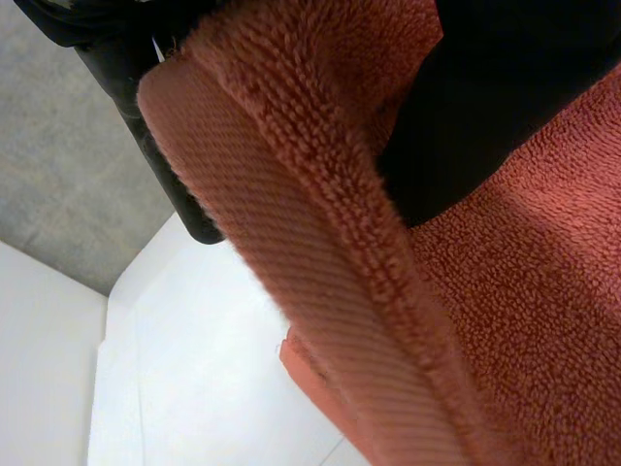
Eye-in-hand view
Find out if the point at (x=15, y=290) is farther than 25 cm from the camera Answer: yes
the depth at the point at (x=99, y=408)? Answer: about 38.2 cm
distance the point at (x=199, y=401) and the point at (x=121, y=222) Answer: about 43.4 cm
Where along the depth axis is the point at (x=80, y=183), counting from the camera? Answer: about 57.8 cm
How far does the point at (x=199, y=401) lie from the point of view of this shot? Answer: about 28.2 cm
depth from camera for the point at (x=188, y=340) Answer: about 34.6 cm
